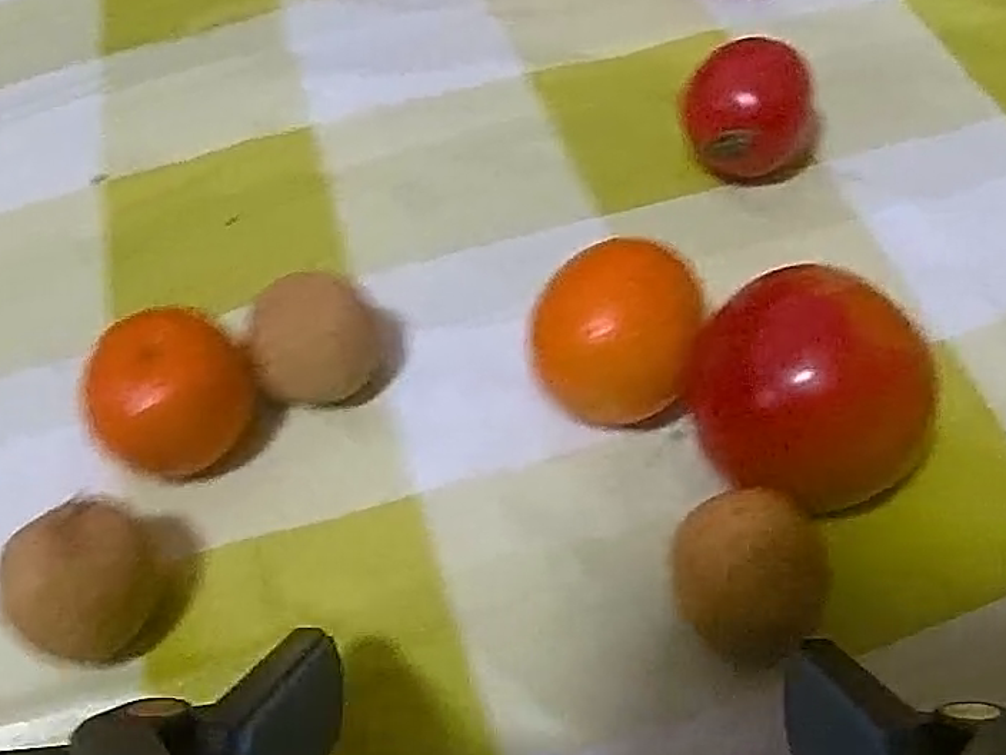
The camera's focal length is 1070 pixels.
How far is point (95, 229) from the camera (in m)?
0.237
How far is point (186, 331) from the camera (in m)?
0.187
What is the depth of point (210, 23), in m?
0.284
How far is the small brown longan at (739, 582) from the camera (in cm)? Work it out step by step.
Real size ≈ 2.6 cm
Edges: (691, 627), (809, 518)
Size in pixels = sqrt((809 - 691)^2 + (627 - 518)^2) = 161 px
Distance from the camera = focal length * real size / size in pixels = 1070 * 2.6 / 161 = 17.3 cm
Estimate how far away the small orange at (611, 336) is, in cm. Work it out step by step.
Real size ≈ 3.4 cm
Edges: (586, 420), (640, 239)
Size in pixels = sqrt((640 - 586)^2 + (420 - 239)^2) = 189 px
Distance from the camera = focal length * real size / size in pixels = 1070 * 3.4 / 189 = 19.2 cm
